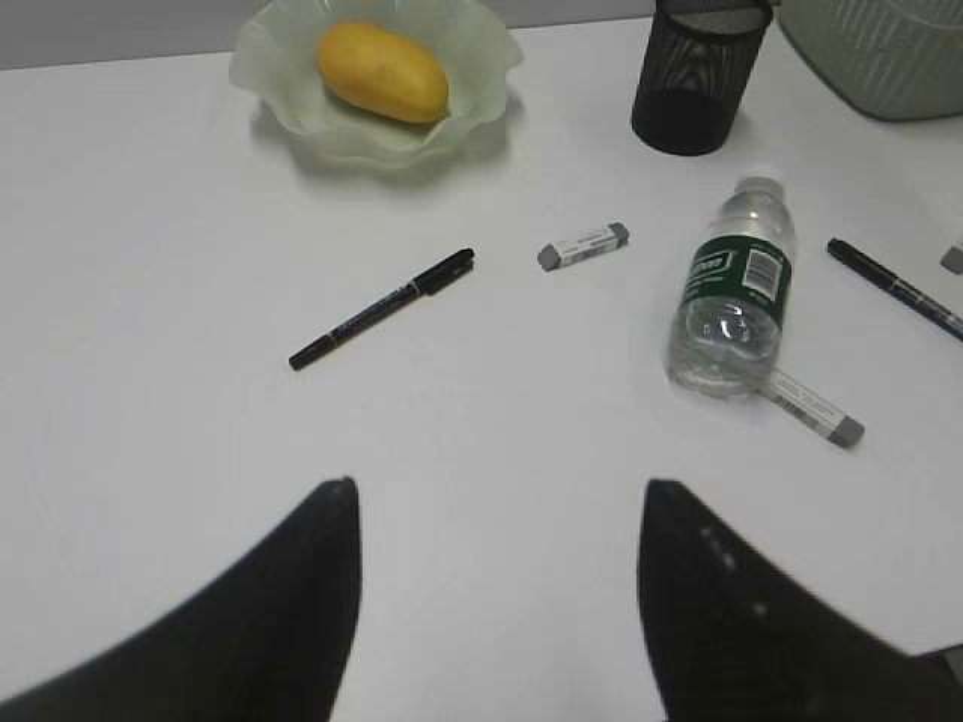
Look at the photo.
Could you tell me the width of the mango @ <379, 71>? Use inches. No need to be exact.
Roughly 2 inches.
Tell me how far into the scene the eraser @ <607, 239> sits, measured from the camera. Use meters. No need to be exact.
About 0.51 meters from the camera.
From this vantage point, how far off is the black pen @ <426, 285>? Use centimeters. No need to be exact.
About 48 centimeters from the camera.
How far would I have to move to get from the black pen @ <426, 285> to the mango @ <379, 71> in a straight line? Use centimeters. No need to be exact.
approx 18 centimeters
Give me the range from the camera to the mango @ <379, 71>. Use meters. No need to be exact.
Somewhere near 0.55 meters.
